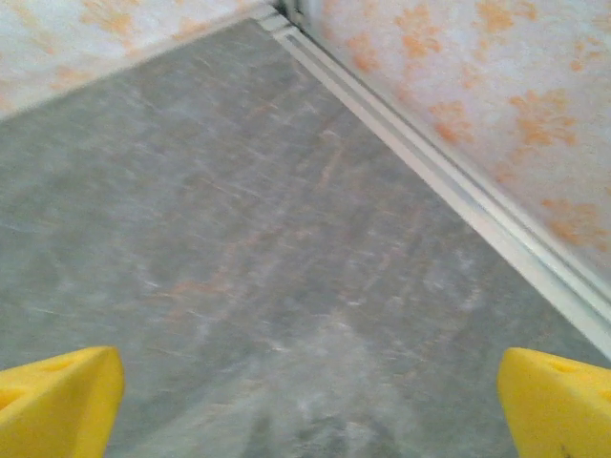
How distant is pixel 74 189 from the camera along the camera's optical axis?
1.021 feet

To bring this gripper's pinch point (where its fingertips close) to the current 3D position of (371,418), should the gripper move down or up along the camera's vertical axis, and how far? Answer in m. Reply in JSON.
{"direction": "down", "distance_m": 0.078}

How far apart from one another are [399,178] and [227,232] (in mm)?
144

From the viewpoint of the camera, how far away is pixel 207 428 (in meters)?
0.22

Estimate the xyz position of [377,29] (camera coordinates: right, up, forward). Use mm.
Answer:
(72, 207, 390)

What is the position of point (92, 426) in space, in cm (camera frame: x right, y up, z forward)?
(-4.9, -4.5, 8.3)

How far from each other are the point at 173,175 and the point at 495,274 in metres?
0.26

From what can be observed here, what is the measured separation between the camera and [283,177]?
0.31 meters

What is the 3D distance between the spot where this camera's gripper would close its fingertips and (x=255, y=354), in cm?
15.8

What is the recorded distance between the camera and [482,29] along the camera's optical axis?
0.953ft

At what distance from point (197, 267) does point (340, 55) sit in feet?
0.96

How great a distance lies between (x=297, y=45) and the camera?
0.41 metres

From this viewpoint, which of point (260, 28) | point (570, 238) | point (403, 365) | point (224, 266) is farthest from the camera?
point (260, 28)

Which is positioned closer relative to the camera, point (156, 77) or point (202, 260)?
point (202, 260)

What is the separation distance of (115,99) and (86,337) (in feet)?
0.77

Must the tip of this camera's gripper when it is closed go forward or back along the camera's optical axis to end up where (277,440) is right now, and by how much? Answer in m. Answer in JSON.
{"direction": "forward", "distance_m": 0.121}

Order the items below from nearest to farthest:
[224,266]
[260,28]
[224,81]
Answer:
[224,266] → [224,81] → [260,28]

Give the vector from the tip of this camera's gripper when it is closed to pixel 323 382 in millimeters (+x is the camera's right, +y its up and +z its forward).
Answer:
(8, -61, 136)

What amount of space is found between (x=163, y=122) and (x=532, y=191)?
340 mm

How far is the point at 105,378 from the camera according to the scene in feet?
0.29

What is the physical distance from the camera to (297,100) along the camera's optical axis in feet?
1.17

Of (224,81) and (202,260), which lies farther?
(224,81)

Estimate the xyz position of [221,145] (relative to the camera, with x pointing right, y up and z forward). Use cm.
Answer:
(-7.7, 7.1, 33.1)

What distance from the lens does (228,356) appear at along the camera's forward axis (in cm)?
23.9

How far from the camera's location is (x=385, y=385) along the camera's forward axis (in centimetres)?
22.8

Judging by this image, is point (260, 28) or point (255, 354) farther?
point (260, 28)

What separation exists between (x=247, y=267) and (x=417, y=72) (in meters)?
0.26
